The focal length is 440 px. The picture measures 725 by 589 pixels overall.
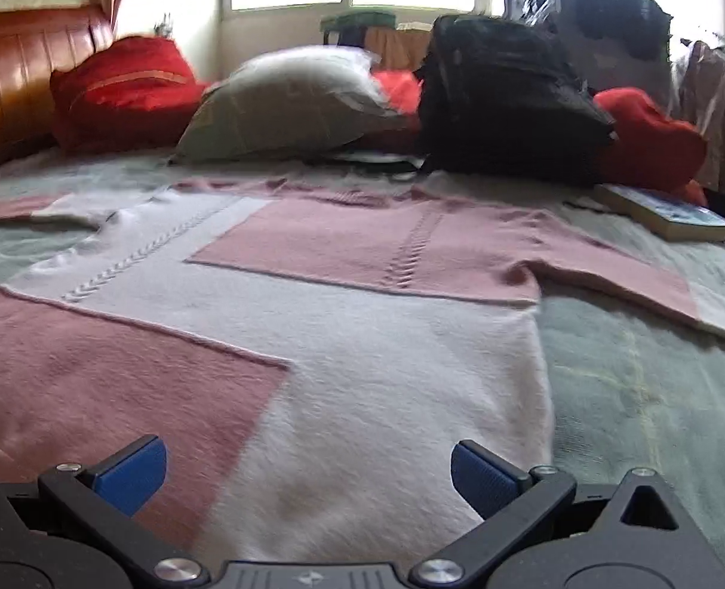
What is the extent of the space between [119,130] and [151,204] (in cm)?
63.7

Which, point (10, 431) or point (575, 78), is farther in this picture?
point (575, 78)

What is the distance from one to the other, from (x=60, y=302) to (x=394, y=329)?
10.11 inches

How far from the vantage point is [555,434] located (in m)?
0.213

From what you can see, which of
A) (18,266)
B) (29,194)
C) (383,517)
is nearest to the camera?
(383,517)

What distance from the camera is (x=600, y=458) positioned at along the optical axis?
0.661 ft

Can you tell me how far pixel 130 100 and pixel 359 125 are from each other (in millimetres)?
642

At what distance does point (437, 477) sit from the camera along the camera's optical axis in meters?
0.187

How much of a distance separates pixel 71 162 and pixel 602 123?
3.755 ft

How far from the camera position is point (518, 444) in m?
0.204

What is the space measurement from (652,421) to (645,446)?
0.98 inches

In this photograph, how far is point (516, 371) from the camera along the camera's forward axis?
0.247 meters

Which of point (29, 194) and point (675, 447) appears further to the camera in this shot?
point (29, 194)

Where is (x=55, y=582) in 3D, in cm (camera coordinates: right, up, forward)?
(-4.2, -3.9, 4.1)

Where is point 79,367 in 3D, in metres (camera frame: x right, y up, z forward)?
(-0.172, -0.042, 0.229)

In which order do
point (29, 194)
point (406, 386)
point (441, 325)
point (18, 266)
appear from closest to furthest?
point (406, 386), point (441, 325), point (18, 266), point (29, 194)

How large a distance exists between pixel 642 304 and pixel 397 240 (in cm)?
23.5

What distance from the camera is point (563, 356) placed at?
0.889 ft

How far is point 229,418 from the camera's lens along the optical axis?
21.1cm

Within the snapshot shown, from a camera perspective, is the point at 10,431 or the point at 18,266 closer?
the point at 10,431

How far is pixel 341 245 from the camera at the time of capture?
15.59 inches

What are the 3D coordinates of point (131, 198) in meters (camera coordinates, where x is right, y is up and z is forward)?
(-0.320, 0.143, 0.555)

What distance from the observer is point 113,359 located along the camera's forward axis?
0.779ft
